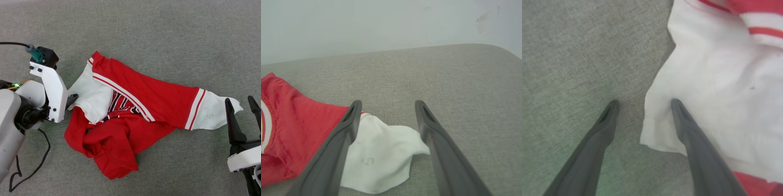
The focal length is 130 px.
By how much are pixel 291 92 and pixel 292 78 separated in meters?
0.113

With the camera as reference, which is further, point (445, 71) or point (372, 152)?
point (445, 71)

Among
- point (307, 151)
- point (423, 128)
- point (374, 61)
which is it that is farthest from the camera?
point (374, 61)

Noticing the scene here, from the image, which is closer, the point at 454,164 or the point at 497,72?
the point at 454,164

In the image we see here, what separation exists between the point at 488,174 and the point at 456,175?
0.389 ft

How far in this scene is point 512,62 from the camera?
0.956 feet

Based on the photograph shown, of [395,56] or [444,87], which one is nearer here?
[444,87]

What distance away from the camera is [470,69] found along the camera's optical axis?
272mm

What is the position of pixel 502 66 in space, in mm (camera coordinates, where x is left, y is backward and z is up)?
(-232, -277, 65)

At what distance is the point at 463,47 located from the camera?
1.185 ft

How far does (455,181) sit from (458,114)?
5.96 inches

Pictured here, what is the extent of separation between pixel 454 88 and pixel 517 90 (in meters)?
0.103

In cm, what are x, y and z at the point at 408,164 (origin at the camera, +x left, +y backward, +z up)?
(-1.9, -14.6, -7.3)

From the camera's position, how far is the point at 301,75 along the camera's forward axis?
0.986 ft

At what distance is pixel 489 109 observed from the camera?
0.197 m

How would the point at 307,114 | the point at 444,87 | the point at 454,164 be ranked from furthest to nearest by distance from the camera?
the point at 444,87 → the point at 307,114 → the point at 454,164

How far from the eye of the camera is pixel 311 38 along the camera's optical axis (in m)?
0.516

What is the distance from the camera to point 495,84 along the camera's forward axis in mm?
235

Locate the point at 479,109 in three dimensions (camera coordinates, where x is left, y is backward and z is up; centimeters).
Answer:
(-13.0, -19.7, -1.6)

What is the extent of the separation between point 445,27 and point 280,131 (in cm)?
57.9

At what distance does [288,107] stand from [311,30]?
446mm

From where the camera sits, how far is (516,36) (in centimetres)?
52.5

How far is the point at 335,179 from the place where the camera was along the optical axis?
60 mm
